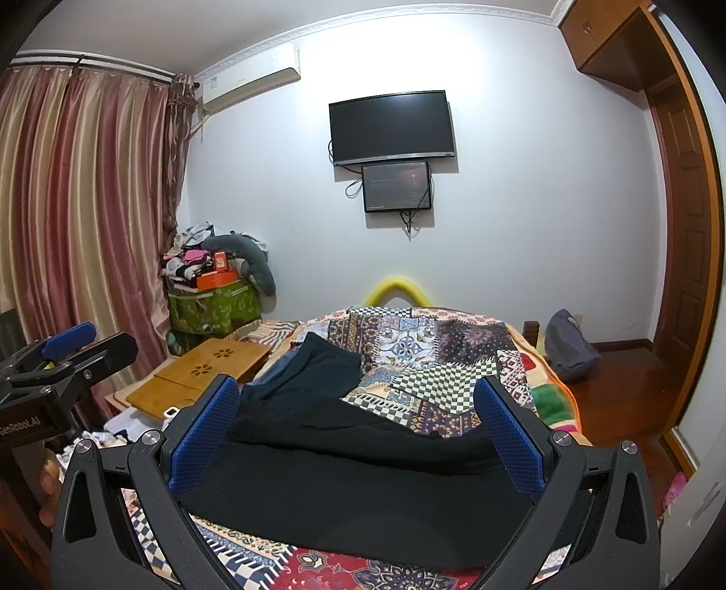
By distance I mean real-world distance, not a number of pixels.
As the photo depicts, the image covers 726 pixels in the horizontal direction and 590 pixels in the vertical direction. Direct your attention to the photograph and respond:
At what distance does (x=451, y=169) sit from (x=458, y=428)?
1.453 m

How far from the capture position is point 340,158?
1.555 m

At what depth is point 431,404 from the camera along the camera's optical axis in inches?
22.83

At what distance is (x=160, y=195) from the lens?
65.28 inches

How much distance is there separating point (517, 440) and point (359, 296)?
178.0 cm

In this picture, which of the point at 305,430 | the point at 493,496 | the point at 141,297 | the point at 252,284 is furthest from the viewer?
the point at 252,284

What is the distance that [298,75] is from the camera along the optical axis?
1.451 m

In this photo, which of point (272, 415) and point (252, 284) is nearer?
point (272, 415)

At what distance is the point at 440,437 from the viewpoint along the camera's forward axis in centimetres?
48.2

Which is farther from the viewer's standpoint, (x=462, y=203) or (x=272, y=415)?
(x=462, y=203)

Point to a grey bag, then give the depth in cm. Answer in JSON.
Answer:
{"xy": [567, 345], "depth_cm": 129.4}

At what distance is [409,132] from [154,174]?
6.044ft

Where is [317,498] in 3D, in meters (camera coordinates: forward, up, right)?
(0.291, -0.251, -0.047)

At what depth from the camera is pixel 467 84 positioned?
125.5cm

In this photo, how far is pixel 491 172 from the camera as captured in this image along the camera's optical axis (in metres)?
1.404

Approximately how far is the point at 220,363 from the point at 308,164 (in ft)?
4.480

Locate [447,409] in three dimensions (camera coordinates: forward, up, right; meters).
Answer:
(0.584, -0.247, 0.210)

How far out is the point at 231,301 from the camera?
1.701 meters
